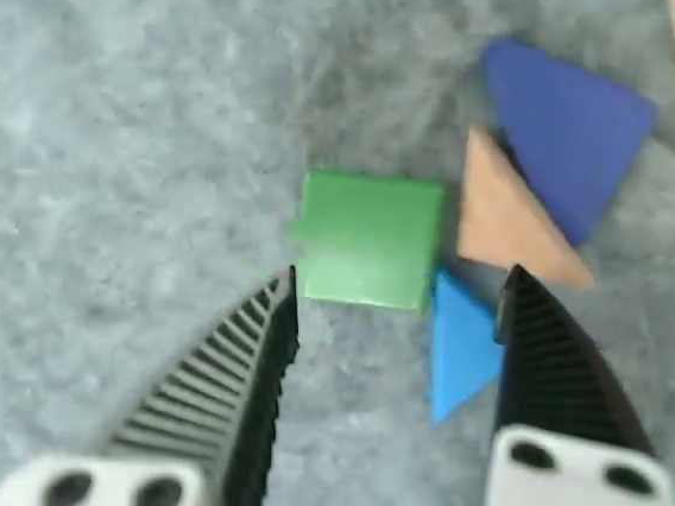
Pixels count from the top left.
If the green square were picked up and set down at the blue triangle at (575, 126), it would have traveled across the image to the right.
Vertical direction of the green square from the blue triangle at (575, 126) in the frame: down
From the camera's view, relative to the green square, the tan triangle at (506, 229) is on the right.
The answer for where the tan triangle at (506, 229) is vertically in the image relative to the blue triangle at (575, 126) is down.
